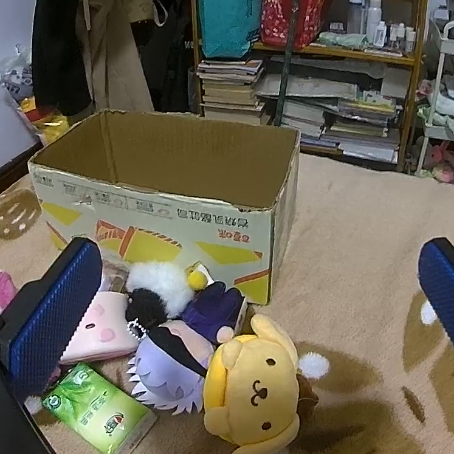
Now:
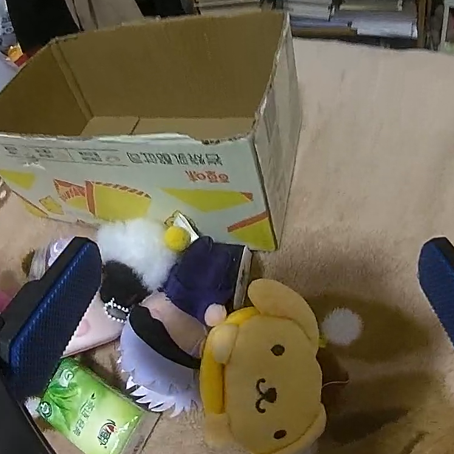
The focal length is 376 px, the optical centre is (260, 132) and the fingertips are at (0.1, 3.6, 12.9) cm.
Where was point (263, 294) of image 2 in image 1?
[262, 324]
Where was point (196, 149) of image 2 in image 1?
[233, 214]
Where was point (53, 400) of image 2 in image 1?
[64, 394]
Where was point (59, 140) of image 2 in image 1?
[122, 188]
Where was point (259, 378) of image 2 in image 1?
[255, 379]
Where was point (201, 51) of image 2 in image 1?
[227, 147]
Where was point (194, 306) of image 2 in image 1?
[207, 329]
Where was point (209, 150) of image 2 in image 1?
[242, 216]
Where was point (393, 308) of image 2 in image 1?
[353, 358]
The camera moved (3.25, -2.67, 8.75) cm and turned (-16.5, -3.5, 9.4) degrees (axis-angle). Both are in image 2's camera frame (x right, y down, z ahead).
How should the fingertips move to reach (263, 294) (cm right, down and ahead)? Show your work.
In image 1: (262, 324)
Lens distortion: too large to triangulate
Estimated depth ≈ 19.1 cm
Right of the camera ≈ 0.2 cm
Down from the camera ≈ 8.8 cm
From the fingertips = (right, down, depth) - fingertips = (0.2, 8.8, 19.1) - (0.1, 3.6, 12.9) = (0.1, 5.2, 6.2) cm
Between the fingers? no
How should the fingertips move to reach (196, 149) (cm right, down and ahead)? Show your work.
In image 1: (233, 214)
Lens distortion: small
Without the rotation = (233, 214) rotated by (16.5, 3.5, -9.4) degrees = (261, 106)
Disparity in x = 261 - 196 = 65 px
Pixels from centre = 261 - 260 = 1 px
Depth = (focal length · move right - pixels from centre · move ahead) / disparity = (376 · 3.25 - 1 · 8.75) / 65 = (1222 - 8.75) / 65 = 1213.25 / 65 = 18.7 cm
Right of the camera = (x - centre x) · depth / focal length = (196 - 260) · 18.7 / 376 = -3.2 cm
Down from the camera = (y - centre y) · depth / focal length = (149 - 132) · 18.7 / 376 = 0.8 cm
From the fingertips = (right, down, depth) - fingertips = (-3.2, 0.8, 18.7) - (0.1, 3.6, 12.9) = (-3.3, -2.8, 5.8) cm
Between the fingers? no
